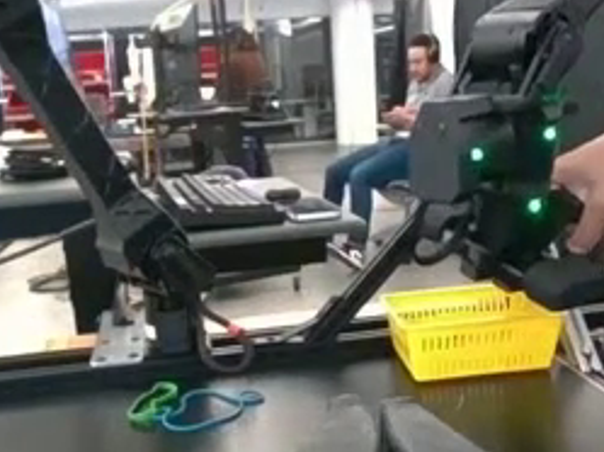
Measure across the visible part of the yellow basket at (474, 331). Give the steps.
True size ≈ 15.3 cm
Edge pixels: (393, 339), (562, 321)
Size in the image = √((562 − 393)² + (339 − 321)²) = 170 px
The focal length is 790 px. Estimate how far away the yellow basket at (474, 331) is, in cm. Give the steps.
Depth = focal length × true size / size in the image = 790 × 15.3 / 170 = 71.1 cm
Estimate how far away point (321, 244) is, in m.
1.112
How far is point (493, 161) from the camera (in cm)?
48.7
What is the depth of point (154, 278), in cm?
75.5
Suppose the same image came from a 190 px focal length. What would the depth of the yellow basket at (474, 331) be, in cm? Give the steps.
Depth = focal length × true size / size in the image = 190 × 15.3 / 170 = 17.1 cm
